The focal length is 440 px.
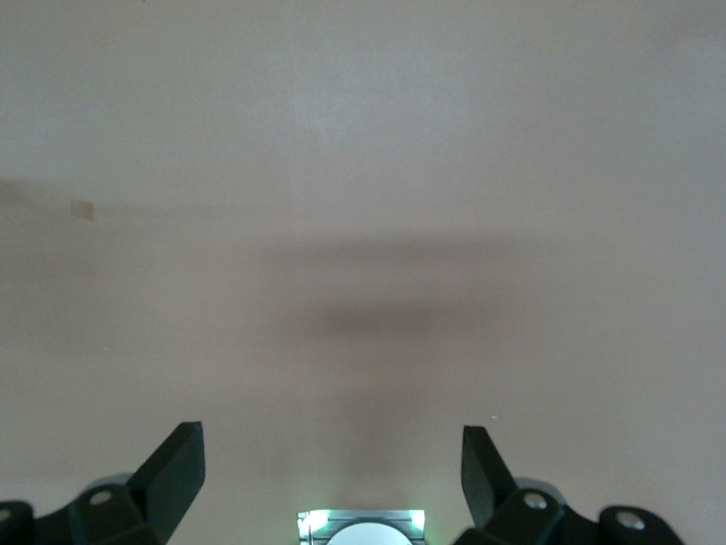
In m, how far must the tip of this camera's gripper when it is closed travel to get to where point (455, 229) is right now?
0.433

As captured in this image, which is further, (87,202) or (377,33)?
(87,202)

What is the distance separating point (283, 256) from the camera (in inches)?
22.57

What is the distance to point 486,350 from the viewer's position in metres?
0.604

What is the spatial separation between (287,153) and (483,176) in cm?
24.4

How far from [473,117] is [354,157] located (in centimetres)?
15.1

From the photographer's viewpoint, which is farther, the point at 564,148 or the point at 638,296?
the point at 638,296

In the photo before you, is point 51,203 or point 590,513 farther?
point 590,513

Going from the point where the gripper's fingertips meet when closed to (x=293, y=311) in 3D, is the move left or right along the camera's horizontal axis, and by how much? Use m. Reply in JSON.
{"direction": "left", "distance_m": 0.087}

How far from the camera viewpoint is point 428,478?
658 mm

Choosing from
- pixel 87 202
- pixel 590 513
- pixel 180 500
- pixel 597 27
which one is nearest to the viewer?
pixel 180 500

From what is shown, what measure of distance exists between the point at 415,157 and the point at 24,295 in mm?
556

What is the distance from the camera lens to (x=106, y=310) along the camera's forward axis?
1.954 ft

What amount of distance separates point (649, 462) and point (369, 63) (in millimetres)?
687

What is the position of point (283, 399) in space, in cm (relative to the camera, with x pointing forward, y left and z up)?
(62.6, 11.8, -17.8)

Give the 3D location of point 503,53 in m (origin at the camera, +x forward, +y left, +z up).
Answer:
(0.509, -0.160, 0.257)

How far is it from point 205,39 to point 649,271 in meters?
0.626

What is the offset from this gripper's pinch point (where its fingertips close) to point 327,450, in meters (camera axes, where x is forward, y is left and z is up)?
(0.483, 0.046, -0.200)

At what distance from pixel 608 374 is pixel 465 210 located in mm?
312

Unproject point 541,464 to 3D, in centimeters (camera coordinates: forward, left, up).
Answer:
(64.9, -26.2, -28.4)

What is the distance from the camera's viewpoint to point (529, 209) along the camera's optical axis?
554mm

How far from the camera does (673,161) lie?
21.15 inches

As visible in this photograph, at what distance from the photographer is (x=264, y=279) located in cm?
58.2

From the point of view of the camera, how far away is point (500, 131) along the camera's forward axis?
531mm

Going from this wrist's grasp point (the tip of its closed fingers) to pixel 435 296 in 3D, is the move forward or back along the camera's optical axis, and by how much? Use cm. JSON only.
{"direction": "forward", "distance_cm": 42.1}

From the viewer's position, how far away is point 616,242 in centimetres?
56.4

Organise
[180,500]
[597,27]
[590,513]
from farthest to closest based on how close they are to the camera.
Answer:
1. [590,513]
2. [597,27]
3. [180,500]
